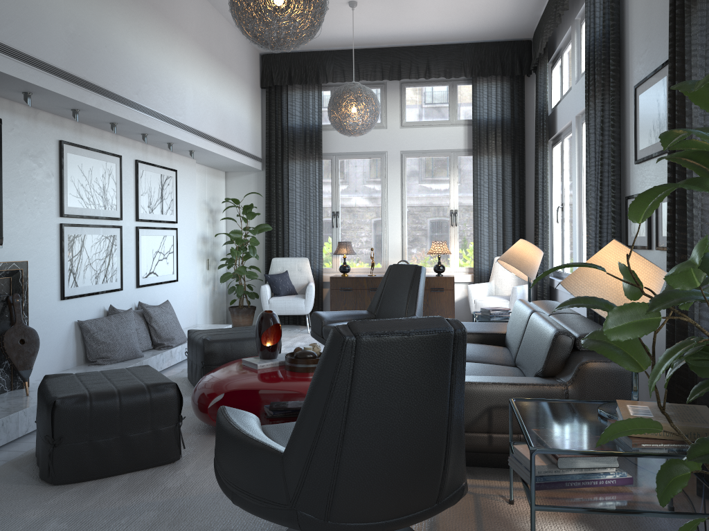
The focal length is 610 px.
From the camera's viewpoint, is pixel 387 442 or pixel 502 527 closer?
pixel 387 442

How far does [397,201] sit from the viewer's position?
24.1 feet

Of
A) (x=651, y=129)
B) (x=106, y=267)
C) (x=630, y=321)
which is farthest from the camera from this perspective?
(x=106, y=267)

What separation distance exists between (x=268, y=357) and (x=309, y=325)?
371 cm

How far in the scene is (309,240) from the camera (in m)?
7.33

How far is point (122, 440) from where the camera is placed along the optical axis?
2701 mm

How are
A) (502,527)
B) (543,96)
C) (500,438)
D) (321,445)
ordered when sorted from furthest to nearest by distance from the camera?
(543,96) > (500,438) > (502,527) > (321,445)

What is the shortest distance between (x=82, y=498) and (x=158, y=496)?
0.97 ft

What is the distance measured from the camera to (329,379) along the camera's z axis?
1.56 m

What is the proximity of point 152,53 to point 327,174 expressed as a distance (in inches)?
122

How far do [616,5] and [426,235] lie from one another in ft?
12.5

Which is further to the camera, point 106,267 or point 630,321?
point 106,267

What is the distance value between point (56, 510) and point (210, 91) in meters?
4.29

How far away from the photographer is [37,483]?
261cm

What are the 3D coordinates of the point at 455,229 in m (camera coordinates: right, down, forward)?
(1.20, -0.14, 7.24)

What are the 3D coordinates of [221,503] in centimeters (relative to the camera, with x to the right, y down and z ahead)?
(-51, 102, 238)

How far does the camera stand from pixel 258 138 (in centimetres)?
740

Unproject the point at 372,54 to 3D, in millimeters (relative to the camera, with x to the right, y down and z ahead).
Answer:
(216, -2189, 7211)

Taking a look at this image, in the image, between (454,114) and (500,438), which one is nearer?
(500,438)

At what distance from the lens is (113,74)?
4123 mm

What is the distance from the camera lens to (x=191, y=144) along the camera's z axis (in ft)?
17.9

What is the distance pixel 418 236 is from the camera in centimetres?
733

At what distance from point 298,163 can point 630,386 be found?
5.46 m
